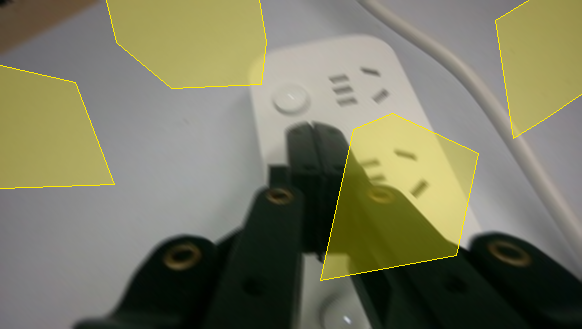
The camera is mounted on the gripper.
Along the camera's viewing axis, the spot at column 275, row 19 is 20.3 cm out.
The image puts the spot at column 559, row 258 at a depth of 12.1 cm.
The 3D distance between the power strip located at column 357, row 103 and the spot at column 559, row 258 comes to 10.4 cm.
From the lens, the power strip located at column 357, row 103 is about 12.7 cm away.
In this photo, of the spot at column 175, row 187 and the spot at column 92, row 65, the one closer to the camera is the spot at column 175, row 187.
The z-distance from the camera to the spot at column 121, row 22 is 21.6 cm.
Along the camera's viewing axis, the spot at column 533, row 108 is 15.5 cm out.
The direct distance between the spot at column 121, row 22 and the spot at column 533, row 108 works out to 26.9 cm.
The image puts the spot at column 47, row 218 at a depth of 15.0 cm.
